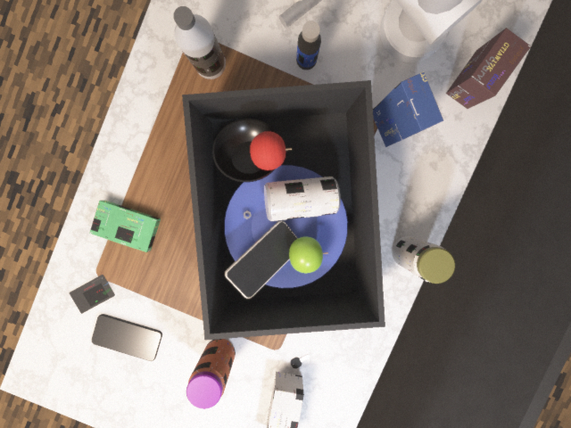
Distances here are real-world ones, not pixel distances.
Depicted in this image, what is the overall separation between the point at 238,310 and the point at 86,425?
163.5 cm

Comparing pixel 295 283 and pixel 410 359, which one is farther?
pixel 410 359

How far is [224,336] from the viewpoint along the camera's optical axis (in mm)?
549

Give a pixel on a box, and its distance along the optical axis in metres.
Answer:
(488, 69), 0.598 metres

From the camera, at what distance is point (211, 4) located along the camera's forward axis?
0.684 metres

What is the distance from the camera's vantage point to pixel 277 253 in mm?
600

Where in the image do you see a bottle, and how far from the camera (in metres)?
[198,43], 0.549 metres

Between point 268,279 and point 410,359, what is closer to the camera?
point 268,279

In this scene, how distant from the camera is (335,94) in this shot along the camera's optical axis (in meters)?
0.557

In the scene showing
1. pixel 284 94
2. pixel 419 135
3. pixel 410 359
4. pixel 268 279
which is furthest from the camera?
pixel 410 359

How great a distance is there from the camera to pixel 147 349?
0.719m

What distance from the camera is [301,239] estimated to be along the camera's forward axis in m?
0.575

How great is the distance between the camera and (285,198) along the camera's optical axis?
53.7cm

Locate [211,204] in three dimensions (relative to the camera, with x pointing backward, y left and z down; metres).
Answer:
(-0.635, 0.141, -0.018)

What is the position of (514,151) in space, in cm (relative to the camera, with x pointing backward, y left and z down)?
(-78.2, -53.9, -14.8)

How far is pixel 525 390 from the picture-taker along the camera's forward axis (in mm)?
509

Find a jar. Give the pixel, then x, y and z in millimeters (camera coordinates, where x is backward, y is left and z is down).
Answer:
(424, 259), at (-567, -237, 77)

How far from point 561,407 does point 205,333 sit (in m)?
2.044

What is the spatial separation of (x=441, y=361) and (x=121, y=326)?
698 mm

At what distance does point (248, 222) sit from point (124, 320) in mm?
369
